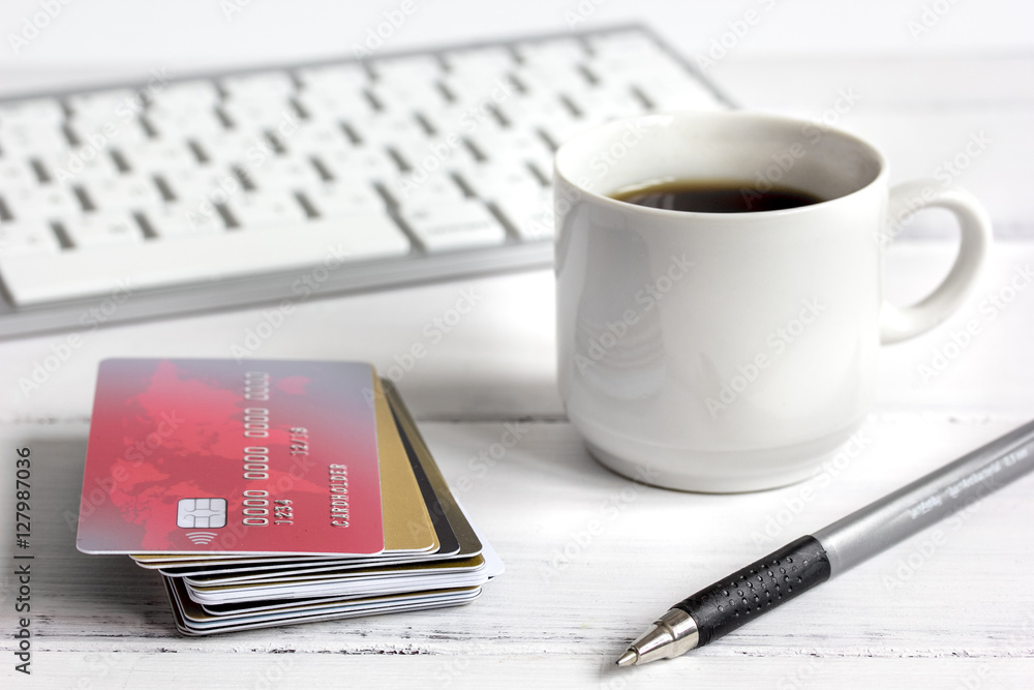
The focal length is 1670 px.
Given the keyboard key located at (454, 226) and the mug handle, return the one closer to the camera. The mug handle
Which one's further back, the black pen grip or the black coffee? The black coffee
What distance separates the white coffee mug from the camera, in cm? 30.9 cm
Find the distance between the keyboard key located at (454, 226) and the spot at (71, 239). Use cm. 9.3 cm
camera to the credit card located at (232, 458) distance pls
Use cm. 31.5 cm
